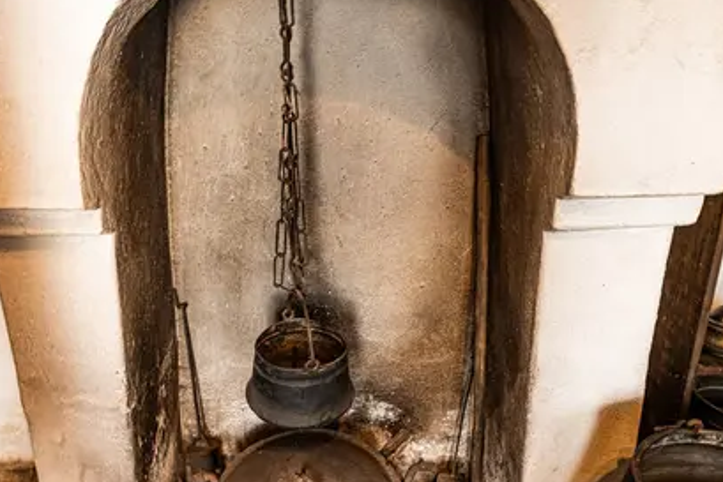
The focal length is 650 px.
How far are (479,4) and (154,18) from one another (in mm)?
981

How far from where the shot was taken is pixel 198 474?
2.15 metres

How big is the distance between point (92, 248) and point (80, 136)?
315 millimetres

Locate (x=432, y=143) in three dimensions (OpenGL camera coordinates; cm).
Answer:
(23, 32, -218)

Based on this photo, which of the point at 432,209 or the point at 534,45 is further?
the point at 432,209

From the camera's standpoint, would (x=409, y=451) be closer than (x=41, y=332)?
No

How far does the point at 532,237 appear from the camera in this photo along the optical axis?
5.63ft

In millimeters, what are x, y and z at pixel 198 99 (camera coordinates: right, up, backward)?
(-532, 461, -2136)

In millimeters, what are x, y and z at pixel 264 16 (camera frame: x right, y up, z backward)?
(-306, 704, -2068)

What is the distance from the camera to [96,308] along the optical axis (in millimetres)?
1659

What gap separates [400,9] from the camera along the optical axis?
206 centimetres

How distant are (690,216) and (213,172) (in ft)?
4.71

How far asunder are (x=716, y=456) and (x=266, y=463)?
1321 millimetres

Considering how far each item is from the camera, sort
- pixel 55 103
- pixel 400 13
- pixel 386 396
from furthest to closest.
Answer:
pixel 386 396 → pixel 400 13 → pixel 55 103

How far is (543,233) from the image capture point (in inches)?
64.3

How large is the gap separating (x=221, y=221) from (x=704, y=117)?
148 centimetres

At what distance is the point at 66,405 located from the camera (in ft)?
5.83

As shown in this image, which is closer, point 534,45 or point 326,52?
point 534,45

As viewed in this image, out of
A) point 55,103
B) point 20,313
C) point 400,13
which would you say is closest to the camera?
point 55,103

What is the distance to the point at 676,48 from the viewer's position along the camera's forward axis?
4.58 ft

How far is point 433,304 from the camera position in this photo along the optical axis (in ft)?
7.69

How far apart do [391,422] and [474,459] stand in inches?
13.3

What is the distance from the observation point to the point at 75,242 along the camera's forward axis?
1.60 metres
